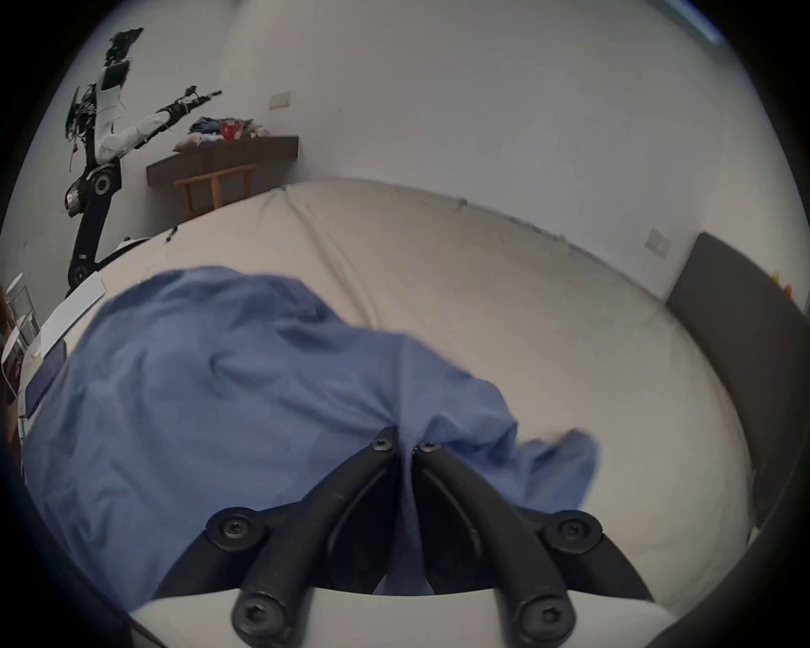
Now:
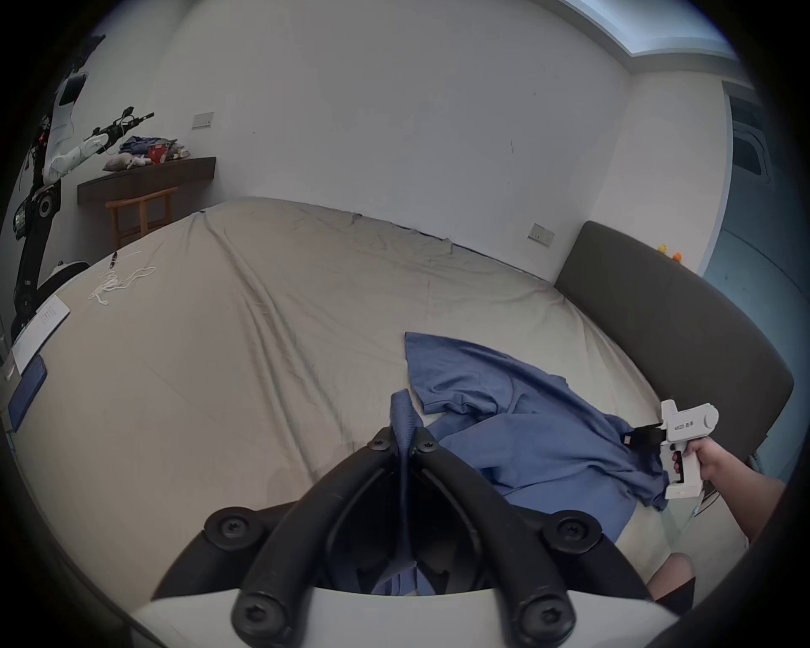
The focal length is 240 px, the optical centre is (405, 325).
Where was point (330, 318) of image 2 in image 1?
[463, 337]
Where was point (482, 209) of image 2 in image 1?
[599, 206]
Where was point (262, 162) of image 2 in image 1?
[350, 141]
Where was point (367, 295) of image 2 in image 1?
[503, 302]
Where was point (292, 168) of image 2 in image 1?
[386, 147]
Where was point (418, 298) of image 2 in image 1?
[561, 313]
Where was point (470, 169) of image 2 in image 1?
[586, 159]
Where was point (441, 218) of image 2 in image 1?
[555, 212]
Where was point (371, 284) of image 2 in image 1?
[504, 287]
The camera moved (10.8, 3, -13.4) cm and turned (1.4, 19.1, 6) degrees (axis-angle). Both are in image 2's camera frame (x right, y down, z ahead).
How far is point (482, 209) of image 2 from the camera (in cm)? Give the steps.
Match in image 1: (599, 206)
Lens distortion: too large to triangulate
Depth by eye: about 115.3 cm
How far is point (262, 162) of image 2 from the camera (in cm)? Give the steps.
Match in image 1: (350, 141)
Lens distortion: too large to triangulate
Depth by eye: about 95.3 cm
